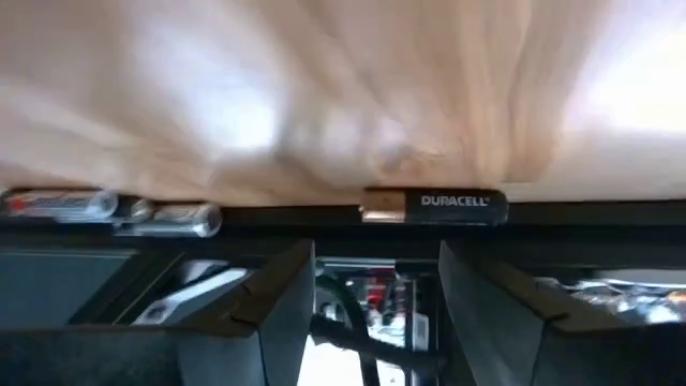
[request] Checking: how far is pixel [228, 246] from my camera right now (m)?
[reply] 0.153 meters
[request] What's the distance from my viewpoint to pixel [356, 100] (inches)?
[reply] 2.4 inches
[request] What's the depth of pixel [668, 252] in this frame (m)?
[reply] 0.106 meters
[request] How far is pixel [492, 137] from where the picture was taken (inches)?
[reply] 2.9 inches
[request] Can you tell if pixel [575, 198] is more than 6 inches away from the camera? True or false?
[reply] False
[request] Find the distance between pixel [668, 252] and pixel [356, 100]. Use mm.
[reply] 112 millimeters
